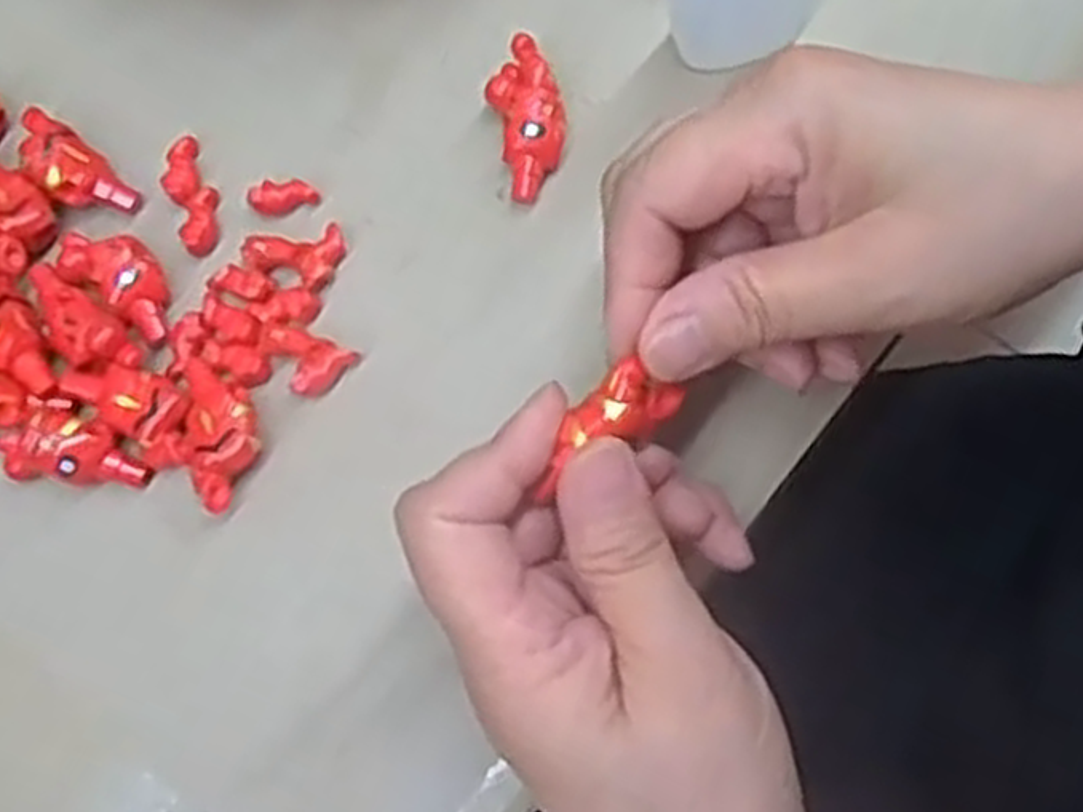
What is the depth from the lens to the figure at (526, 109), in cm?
33.0
